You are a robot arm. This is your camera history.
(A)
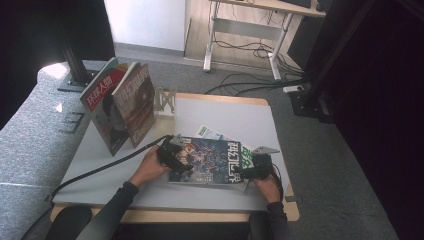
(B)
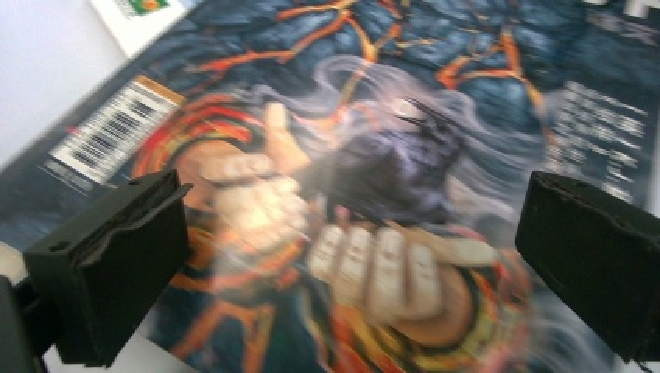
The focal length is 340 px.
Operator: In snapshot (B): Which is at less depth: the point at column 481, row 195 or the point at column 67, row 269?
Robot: point at column 67, row 269
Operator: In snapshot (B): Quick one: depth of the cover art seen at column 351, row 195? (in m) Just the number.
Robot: 0.106
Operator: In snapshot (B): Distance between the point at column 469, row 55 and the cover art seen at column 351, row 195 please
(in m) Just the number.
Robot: 0.081
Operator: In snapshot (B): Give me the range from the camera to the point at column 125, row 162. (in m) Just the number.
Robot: 0.106
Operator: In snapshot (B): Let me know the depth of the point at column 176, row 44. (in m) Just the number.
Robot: 0.128
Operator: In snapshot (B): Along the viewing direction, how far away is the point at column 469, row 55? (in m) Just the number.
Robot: 0.136
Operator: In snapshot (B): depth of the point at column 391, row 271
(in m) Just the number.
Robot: 0.097
